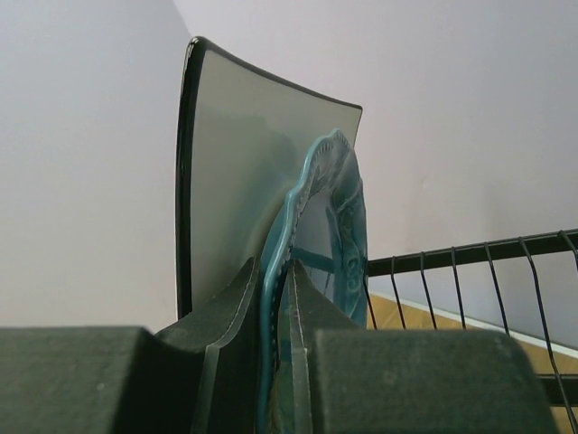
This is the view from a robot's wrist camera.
Measure the spot at x=159, y=62 to the spot at x=371, y=236, straight line. Give it in cm.
44.1

Measure the spot at x=313, y=295 to the spot at x=357, y=355, straight line. Give it in cm.
6.7

Measure the spot at x=234, y=87 to the spot at x=79, y=244, straight line. Give it in cm.
46.6

